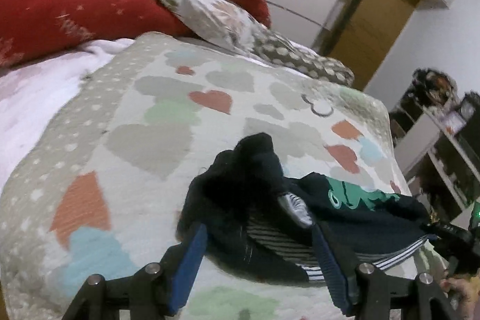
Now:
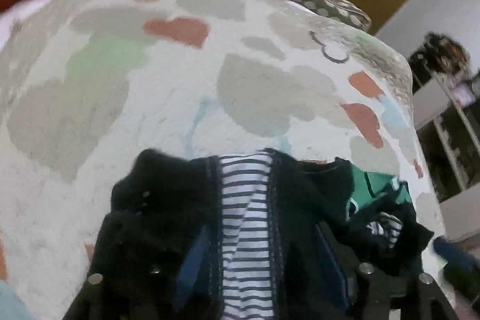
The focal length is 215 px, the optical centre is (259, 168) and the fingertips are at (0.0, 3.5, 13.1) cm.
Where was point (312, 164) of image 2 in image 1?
[301, 179]
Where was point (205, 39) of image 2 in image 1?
[231, 108]
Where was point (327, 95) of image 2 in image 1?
[313, 141]
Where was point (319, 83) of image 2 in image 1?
[308, 133]
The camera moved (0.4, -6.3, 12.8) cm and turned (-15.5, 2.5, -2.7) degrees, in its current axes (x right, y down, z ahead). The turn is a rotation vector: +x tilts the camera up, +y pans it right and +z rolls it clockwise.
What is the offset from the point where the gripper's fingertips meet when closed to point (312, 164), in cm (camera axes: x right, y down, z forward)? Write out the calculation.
In image 1: (301, 179)
Lens distortion: small
Corrected for the turn = (301, 179) rotated by (15.5, -2.5, 2.7) degrees = (293, 122)
Parallax in y = 122 − 164 = -42 px
Pixels from centre = 122 − 168 = -46 px
Depth = (focal length × move down − pixels from centre × move ahead) ÷ parallax = (215 × (-6.3) − (-46) × 12.8) ÷ (-42) = (-1354.5 − (-588.8)) ÷ (-42) = -765.7 ÷ (-42) = 18.2 cm
Right of the camera = (x − centre x) × depth ÷ focal length = (312 − 259) × 18.2 ÷ 215 = 4.5 cm
Down from the camera = (y − centre y) × depth ÷ focal length = (164 − 168) × 18.2 ÷ 215 = -0.3 cm
From the fingertips = (right, down, depth) − fingertips = (4.5, -0.3, 18.2) − (0.0, 3.5, 13.1) = (4.5, -3.8, 5.1) cm
If I closed now, would that point be between the fingertips? no
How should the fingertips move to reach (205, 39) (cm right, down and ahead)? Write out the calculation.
In image 1: (231, 108)
Lens distortion: too large to triangulate
Depth ≈ 23.0 cm
Right of the camera ≈ -6.8 cm
Down from the camera ≈ -16.2 cm
From the fingertips = (right, down, depth) − fingertips = (-6.8, -16.2, 23.0) − (0.0, 3.5, 13.1) = (-6.8, -19.7, 9.9) cm
If I closed now, would that point be between the fingertips? no
